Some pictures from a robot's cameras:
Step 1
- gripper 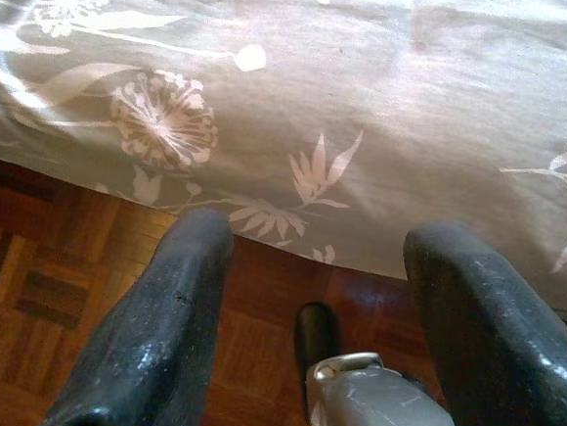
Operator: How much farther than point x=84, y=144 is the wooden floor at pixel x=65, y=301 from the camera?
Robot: 48.8cm
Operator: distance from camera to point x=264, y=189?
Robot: 23.6cm
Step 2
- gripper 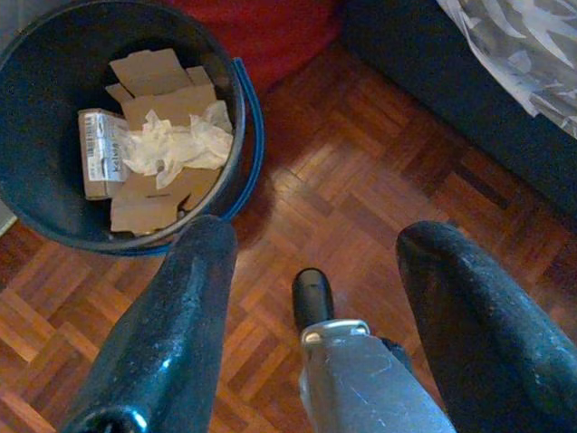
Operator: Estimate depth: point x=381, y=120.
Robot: 68.1cm
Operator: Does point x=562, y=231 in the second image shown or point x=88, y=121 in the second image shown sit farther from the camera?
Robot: point x=562, y=231 in the second image shown
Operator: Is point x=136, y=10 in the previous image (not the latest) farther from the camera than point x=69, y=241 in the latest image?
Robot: no
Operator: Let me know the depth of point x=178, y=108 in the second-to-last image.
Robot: 21.2cm
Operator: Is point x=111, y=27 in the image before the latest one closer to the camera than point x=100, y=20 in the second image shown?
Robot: yes
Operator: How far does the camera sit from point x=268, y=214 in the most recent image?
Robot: 66.1cm
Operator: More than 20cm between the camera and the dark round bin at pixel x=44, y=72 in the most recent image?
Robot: yes
